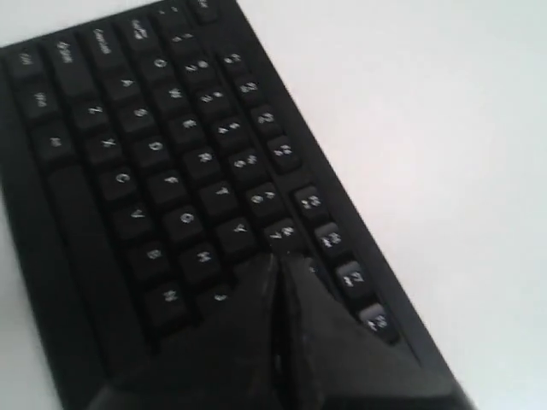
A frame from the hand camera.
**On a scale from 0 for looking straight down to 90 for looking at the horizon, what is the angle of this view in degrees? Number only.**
21

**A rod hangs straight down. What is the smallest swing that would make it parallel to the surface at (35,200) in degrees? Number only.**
84

